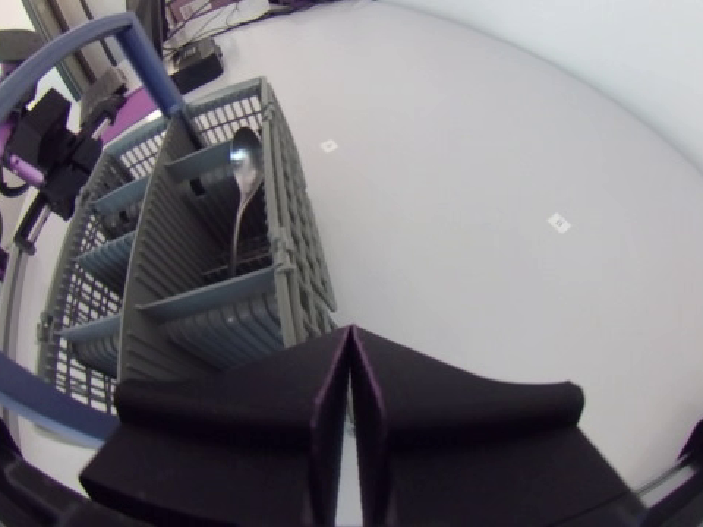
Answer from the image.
depth from camera for the spoon at x=245, y=176
Measure in millimeters. Number only. 176
What distance separates point x=134, y=95 from the spoon at x=245, y=176? Measure in millimeters. Number only. 707
Report the depth value at point x=186, y=214. Measure in millimeters. Number only. 201
In this picture, how far from the camera is point x=243, y=150? Measure in millimeters. Number only. 175
What's the difference between how far point x=422, y=145 is and how far point x=166, y=315 is from the camera? Measure in millimeters. Number only. 166
depth from camera for point x=134, y=95
Measure in millimeters. Number only. 592
How far apart, point to point, are point x=82, y=236 and point x=243, y=150? Measure in millimeters. Number only. 136
